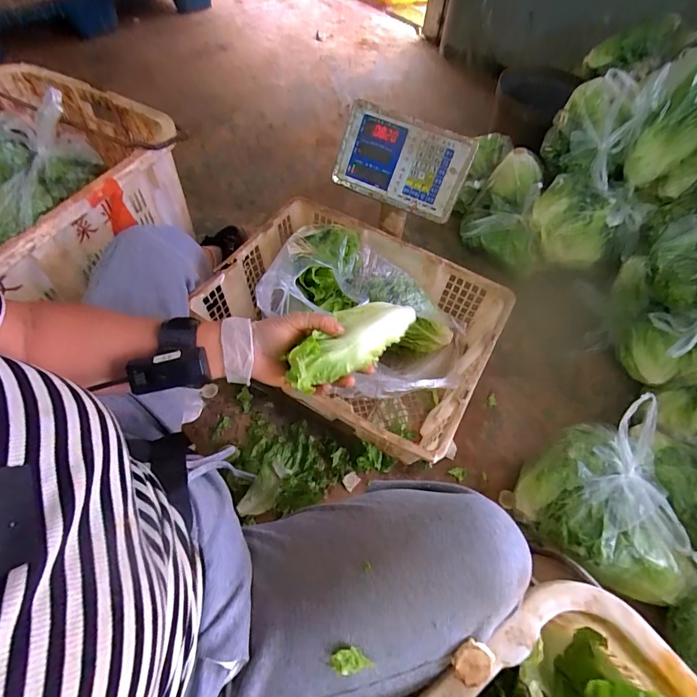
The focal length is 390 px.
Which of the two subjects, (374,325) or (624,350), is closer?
(374,325)

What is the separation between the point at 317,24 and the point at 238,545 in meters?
2.098

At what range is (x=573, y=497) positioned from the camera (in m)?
0.650

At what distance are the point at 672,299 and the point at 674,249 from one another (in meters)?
0.101

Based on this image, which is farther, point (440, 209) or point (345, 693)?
point (440, 209)

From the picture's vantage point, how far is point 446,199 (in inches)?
27.41

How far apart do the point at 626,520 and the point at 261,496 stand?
0.600 meters

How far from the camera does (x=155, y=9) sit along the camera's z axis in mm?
1632

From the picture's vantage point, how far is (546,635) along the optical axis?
1.334 ft

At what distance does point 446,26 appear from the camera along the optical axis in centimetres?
174.3

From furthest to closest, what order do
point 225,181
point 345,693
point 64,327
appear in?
point 225,181 > point 64,327 > point 345,693

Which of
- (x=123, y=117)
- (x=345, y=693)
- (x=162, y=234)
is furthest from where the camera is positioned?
(x=123, y=117)

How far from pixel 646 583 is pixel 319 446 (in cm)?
56.7

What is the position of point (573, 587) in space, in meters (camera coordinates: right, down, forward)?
(0.208, 0.221, 0.362)

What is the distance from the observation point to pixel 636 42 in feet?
3.222

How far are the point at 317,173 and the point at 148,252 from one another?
836mm

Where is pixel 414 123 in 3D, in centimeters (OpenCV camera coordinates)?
(11.8, -40.1, 69.0)

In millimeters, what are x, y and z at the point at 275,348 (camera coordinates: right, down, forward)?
(-77, 0, 411)

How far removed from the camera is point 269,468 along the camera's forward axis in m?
0.742

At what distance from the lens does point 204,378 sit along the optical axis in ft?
1.175

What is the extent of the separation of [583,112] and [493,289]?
57.7 cm

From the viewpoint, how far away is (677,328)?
0.774 metres
